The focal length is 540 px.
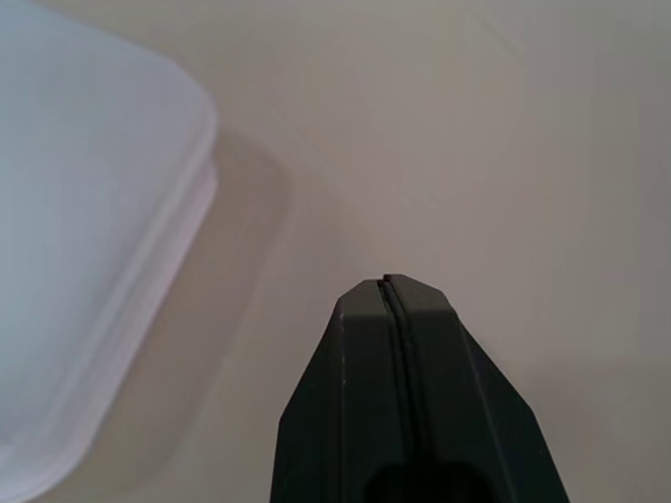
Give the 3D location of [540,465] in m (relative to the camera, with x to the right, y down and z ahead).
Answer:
(0.022, 0.023, 0.058)

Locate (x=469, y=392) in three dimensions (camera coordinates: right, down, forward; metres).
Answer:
(0.016, 0.016, 0.062)

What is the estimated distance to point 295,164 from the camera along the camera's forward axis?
0.147 m

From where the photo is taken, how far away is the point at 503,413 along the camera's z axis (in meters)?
0.062

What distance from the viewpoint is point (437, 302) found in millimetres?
78

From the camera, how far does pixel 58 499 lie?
10.1 cm

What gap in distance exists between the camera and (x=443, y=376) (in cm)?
6.3

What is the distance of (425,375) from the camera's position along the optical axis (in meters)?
0.063

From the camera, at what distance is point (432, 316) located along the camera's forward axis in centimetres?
7.2

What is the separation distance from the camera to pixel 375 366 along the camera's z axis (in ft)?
0.216
